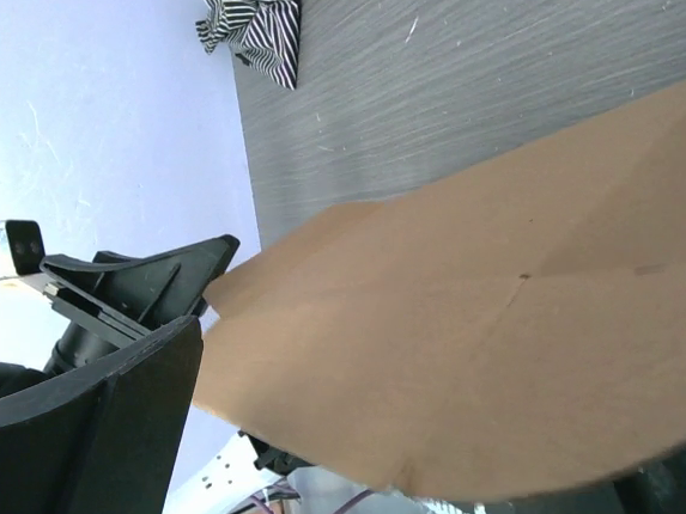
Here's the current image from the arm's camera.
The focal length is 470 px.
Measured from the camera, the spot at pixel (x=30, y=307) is 68 cm away.
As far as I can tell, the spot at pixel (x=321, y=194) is 62 cm from the camera.
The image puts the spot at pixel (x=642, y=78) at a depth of 29 cm.
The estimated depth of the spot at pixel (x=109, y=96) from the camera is 73 cm.
